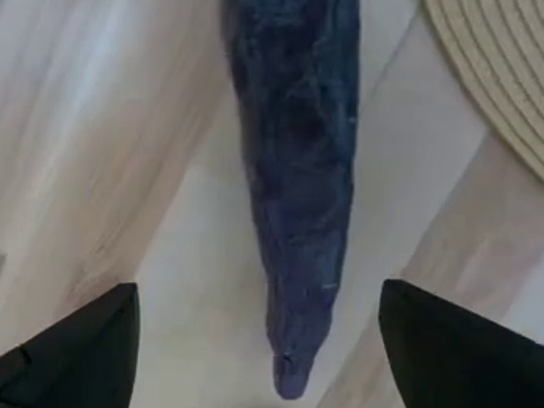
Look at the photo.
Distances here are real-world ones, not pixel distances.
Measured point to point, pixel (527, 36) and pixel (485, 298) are 9 centimetres apart.
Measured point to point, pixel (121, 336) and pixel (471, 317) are 6 centimetres apart.
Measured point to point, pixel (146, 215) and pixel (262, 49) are 7 centimetres apart.
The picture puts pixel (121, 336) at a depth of 9 centimetres.
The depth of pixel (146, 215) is 18 centimetres.
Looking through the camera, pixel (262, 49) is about 14 centimetres away.
